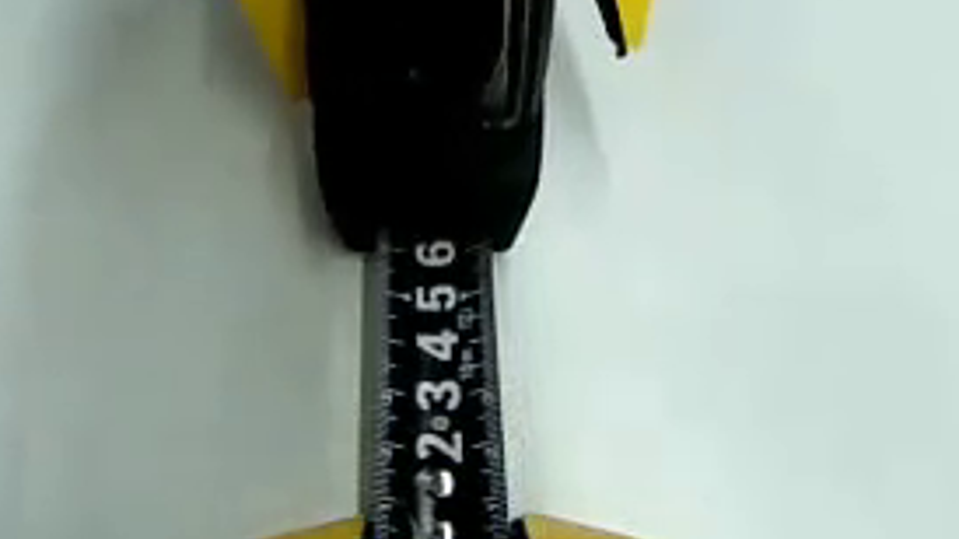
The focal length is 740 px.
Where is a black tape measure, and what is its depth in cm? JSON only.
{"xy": [432, 369], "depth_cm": 13.0}
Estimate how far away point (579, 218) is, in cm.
16.5
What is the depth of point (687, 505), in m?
0.126
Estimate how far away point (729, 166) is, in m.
0.174
